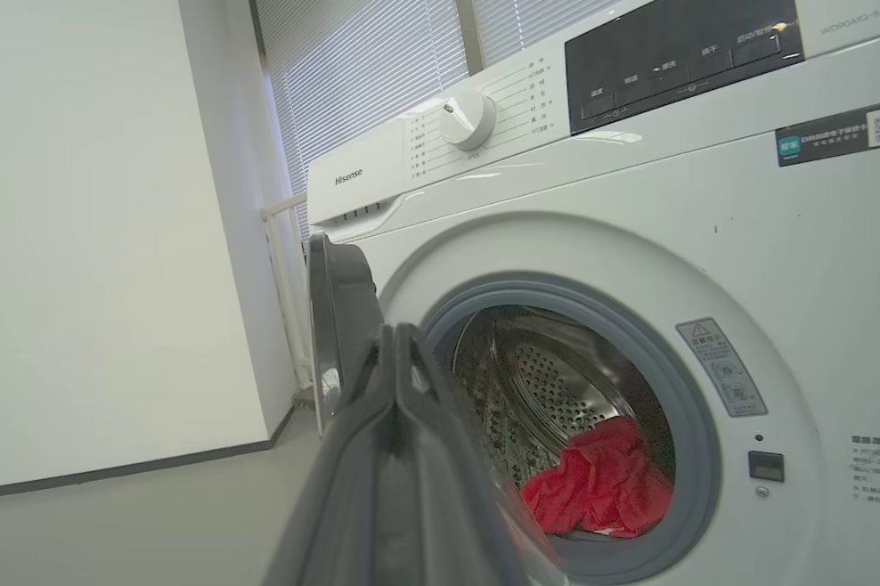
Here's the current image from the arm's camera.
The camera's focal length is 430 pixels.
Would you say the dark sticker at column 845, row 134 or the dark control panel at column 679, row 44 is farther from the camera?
In this photo, of the dark sticker at column 845, row 134 and the dark control panel at column 679, row 44, the more distant one is the dark control panel.
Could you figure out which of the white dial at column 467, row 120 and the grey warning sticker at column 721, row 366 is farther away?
As for the white dial at column 467, row 120 and the grey warning sticker at column 721, row 366, the farther away is the white dial.
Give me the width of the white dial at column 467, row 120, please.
The white dial at column 467, row 120 is roughly 5.7 centimeters across.
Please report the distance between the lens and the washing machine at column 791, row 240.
The washing machine at column 791, row 240 lies at roughly 26.5 centimeters from the camera.
